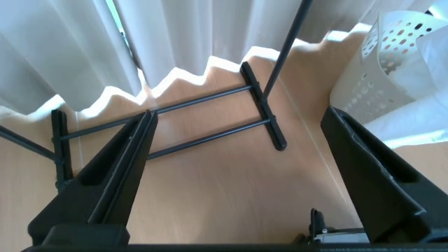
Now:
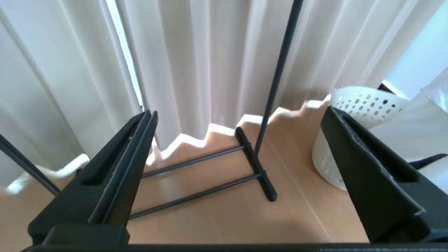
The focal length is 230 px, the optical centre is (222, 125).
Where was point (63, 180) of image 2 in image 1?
[37, 124]
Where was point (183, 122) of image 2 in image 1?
[177, 56]
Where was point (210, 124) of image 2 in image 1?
[210, 57]
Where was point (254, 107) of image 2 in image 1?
[265, 38]
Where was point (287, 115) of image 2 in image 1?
[304, 48]
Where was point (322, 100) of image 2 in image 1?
[348, 31]
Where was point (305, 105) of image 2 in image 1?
[327, 37]
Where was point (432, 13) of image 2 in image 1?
out of view
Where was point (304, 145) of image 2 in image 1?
[321, 87]
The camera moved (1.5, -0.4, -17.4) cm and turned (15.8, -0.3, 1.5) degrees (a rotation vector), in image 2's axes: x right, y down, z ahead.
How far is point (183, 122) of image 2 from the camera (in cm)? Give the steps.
In image 1: (177, 56)
Lens distortion: small
With the camera's turn undone = (177, 56) rotated by (-15.8, 0.3, -1.5) degrees = (179, 123)
Disparity in x = 179 − 183 = -4 px, too small to triangulate
Depth by eye ≈ 106.1 cm
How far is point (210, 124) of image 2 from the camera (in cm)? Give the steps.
In image 1: (210, 57)
Lens distortion: small
With the camera's turn undone = (210, 57) rotated by (-15.8, 0.3, -1.5) degrees = (211, 123)
Disparity in x = 211 − 210 = 1 px, too small to triangulate
Depth by eye ≈ 118.7 cm
